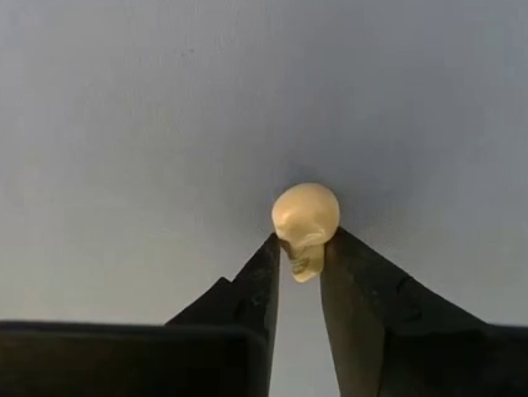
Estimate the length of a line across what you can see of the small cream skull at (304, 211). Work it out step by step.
True span ≈ 1.9 cm
Opposite edges: (294, 185), (323, 259)
Apparent span = √((323 − 294)² + (259 − 185)²) = 79 px
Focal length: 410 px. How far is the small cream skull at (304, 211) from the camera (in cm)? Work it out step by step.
Distance from the camera = focal length × true span / apparent span = 410 × 1.9 / 79 = 9.9 cm
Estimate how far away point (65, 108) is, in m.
0.103
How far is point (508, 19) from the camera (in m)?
0.084
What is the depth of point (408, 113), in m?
0.093
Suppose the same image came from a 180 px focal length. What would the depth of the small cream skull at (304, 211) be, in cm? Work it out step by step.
Distance from the camera = focal length × true span / apparent span = 180 × 1.9 / 79 = 4.3 cm
